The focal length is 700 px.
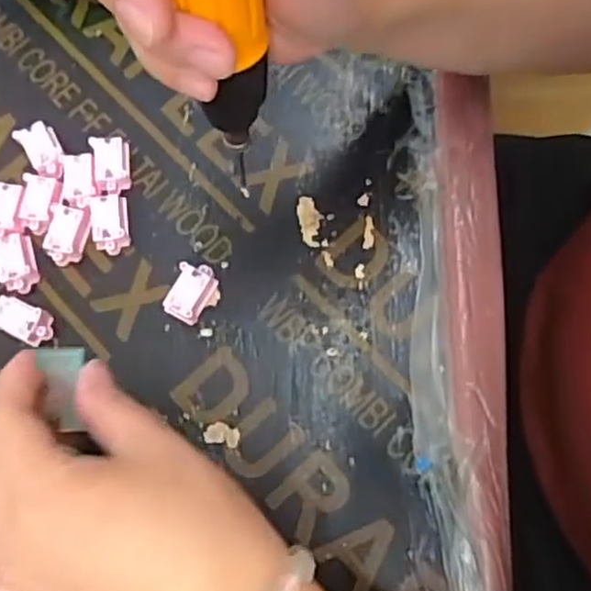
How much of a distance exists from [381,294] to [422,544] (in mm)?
122

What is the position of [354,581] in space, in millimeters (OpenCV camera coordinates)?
(28, 132, 322)

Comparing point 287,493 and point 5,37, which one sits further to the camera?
point 5,37

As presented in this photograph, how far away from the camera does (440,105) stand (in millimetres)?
364

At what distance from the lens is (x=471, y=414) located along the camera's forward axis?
1.076ft

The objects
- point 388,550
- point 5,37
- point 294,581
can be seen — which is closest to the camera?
point 294,581

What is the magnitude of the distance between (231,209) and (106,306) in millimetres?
82

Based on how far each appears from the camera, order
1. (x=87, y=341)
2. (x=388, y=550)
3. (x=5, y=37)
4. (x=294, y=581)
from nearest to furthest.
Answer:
(x=294, y=581) < (x=388, y=550) < (x=87, y=341) < (x=5, y=37)

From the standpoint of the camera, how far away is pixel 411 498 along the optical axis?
32.9 centimetres

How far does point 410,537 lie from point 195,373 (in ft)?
0.428

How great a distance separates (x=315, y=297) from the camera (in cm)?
35.7

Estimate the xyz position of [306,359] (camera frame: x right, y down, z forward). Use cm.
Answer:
(0.6, 3.2, 35.0)

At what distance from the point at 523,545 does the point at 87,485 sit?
0.318 meters

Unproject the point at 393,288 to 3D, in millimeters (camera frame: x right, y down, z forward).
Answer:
(51, -3, 355)

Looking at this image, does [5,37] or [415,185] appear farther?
[5,37]

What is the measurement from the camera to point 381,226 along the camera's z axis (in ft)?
1.194

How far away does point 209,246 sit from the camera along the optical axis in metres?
0.371

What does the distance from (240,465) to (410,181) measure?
0.171 metres

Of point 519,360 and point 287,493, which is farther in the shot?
point 519,360

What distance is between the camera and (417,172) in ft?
1.210

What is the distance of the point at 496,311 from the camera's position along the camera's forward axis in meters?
0.334

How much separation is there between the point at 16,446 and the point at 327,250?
0.589ft

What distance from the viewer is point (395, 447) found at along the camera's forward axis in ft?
1.099
